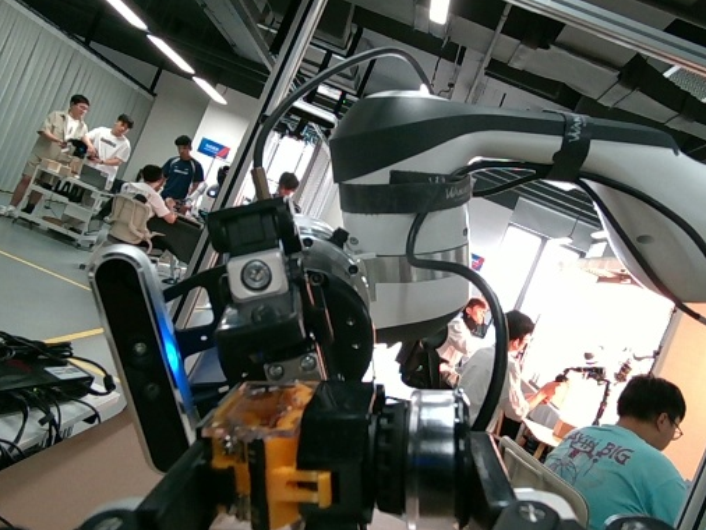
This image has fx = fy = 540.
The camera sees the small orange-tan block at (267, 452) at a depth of 13.1 centimetres.
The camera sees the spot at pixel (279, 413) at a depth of 14.0 centimetres.
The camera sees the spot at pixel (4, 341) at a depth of 106.4 centimetres.
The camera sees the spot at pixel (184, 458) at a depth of 14.3 centimetres.
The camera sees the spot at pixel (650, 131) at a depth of 36.6 centimetres.
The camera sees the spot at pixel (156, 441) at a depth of 19.2 centimetres.
